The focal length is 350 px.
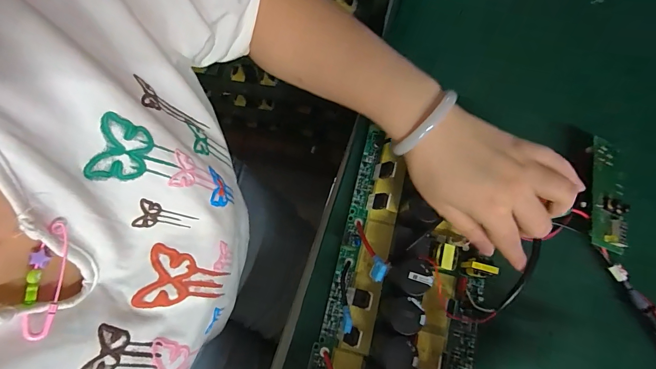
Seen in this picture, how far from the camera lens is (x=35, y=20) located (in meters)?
0.17

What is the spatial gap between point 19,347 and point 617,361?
0.44 metres

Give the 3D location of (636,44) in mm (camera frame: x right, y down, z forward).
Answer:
(442, -201, 506)

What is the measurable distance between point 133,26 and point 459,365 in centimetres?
36.5

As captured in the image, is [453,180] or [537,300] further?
[537,300]

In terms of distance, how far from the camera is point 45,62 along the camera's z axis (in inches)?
6.76

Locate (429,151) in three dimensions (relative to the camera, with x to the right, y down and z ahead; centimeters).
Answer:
(7.6, -2.5, 26.4)

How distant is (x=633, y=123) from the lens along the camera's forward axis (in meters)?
0.59

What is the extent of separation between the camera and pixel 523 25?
0.54m

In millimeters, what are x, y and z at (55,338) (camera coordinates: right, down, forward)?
(-140, 79, 183)

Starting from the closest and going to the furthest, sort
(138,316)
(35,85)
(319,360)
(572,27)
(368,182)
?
1. (35,85)
2. (138,316)
3. (319,360)
4. (368,182)
5. (572,27)

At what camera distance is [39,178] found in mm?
173

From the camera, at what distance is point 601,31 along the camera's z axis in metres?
0.51

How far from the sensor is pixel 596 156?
1.121 feet

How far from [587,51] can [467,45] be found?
6.84 inches

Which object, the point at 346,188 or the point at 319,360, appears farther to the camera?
the point at 346,188

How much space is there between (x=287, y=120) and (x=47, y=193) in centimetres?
73.5

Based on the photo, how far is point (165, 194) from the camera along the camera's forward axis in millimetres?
226

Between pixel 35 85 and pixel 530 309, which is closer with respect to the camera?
pixel 35 85

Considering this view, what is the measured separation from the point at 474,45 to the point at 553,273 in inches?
16.21

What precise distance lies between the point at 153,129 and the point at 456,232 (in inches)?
10.89

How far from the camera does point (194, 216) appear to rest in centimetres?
24.4

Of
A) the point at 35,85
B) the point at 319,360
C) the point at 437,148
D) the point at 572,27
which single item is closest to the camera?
the point at 35,85
